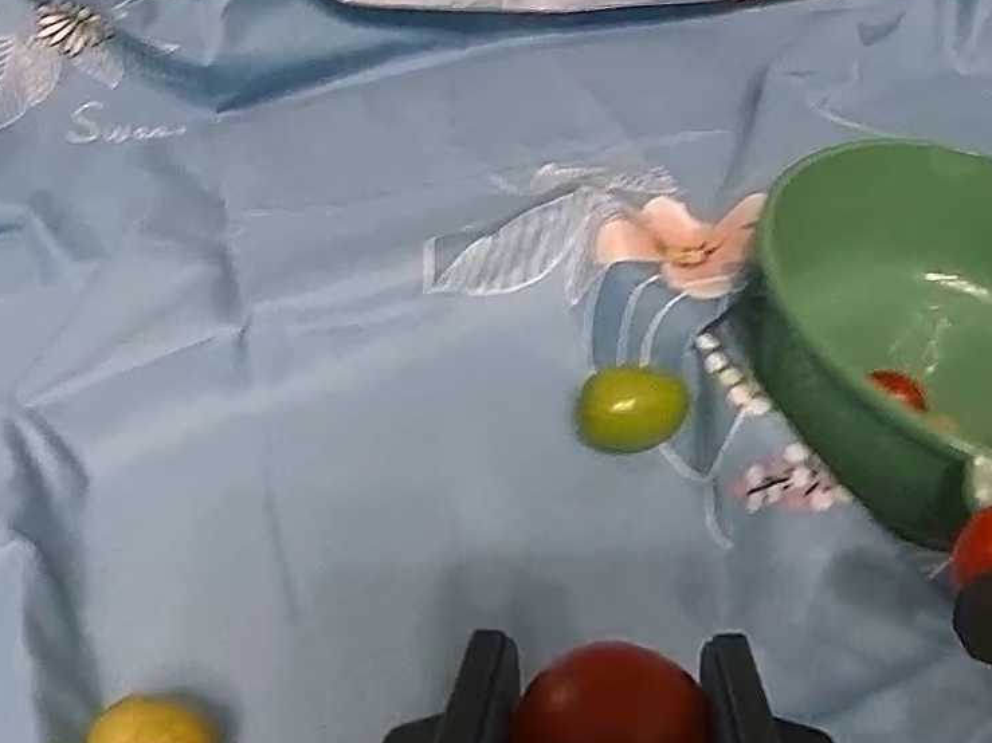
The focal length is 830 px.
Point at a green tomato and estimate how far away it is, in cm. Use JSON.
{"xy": [627, 407], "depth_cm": 31.0}
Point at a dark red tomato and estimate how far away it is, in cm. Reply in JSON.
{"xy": [612, 727], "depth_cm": 10.3}
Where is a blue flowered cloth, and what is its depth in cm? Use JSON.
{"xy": [172, 353], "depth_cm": 30.3}
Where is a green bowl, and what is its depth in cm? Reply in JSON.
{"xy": [948, 267], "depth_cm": 39.1}
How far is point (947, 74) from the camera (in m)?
0.624
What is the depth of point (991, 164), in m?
0.358
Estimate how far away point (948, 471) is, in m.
0.247
